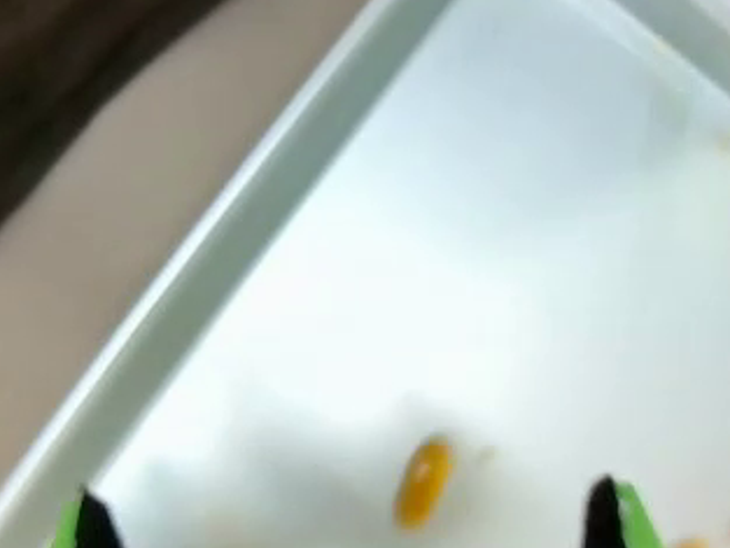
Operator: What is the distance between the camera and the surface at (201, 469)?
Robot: 9.1 in or so.
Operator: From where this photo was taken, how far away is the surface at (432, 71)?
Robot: 9.9 in from the camera.
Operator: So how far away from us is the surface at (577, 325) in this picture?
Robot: Somewhere near 9.9 in.
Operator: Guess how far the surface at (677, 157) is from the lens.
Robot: Looks like 10.3 in.
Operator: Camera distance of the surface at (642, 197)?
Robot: Maybe 10.2 in.
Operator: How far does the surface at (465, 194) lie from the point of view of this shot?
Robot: Roughly 9.9 in.
